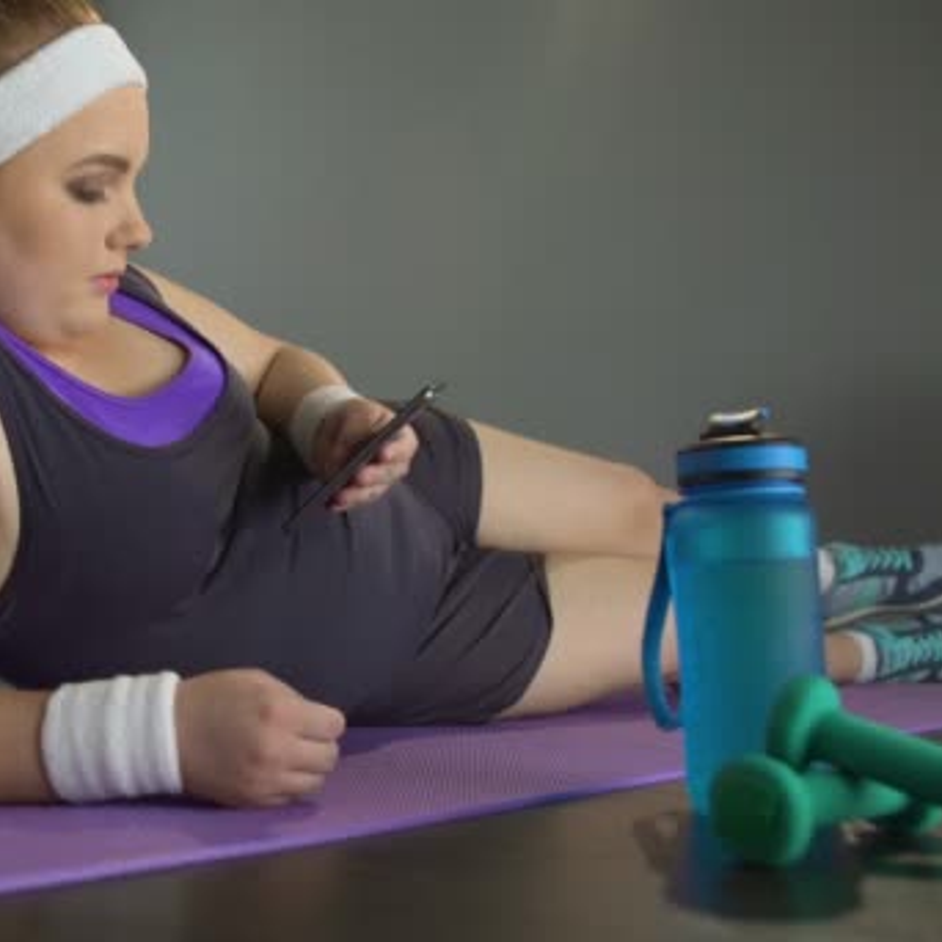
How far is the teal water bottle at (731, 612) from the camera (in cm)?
68.2
